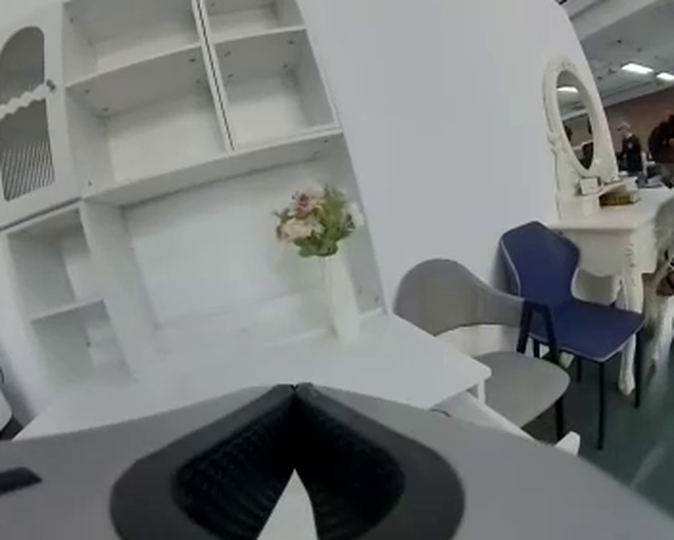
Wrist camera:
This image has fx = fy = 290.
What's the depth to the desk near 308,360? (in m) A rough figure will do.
It's roughly 0.64 m from the lens.
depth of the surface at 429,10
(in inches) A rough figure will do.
39 in, roughly.
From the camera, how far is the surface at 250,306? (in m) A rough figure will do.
Roughly 0.92 m.
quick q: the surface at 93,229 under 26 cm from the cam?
no
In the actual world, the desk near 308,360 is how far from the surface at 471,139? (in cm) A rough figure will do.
roughly 108 cm
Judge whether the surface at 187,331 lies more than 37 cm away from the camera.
yes
